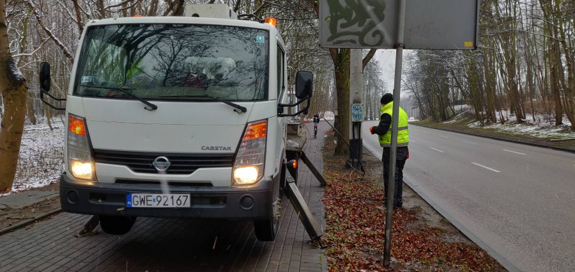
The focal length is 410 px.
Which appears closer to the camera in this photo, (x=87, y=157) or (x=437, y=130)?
(x=87, y=157)

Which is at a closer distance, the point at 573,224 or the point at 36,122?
the point at 573,224

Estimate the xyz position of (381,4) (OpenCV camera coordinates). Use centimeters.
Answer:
(93, -130, 408)

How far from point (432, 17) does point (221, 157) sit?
8.16 feet

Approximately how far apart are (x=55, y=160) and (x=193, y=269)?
16870mm

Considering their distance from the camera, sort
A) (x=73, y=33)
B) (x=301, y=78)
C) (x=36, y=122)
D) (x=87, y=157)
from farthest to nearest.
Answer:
(x=36, y=122) → (x=73, y=33) → (x=301, y=78) → (x=87, y=157)

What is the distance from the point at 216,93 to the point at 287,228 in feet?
8.36

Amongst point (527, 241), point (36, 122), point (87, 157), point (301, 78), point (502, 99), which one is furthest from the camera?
point (36, 122)

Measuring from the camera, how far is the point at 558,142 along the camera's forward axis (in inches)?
816

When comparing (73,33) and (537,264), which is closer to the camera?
(537,264)

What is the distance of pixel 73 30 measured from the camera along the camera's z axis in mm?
20953

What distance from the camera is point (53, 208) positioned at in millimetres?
6367

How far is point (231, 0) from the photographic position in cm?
1666

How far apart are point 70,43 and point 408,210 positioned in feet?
70.3

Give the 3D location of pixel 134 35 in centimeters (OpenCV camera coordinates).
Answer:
(-156, -102, 420)

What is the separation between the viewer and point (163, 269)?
4051 mm

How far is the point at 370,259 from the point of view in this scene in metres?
4.52

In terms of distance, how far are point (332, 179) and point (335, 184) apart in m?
0.68

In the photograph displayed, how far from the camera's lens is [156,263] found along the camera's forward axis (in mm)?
4215

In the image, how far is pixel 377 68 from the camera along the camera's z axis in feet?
223

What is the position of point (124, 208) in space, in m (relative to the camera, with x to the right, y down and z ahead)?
(-1.49, 0.67, 3.77)

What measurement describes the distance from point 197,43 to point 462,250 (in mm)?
3878

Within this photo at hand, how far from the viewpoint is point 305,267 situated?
4242 millimetres
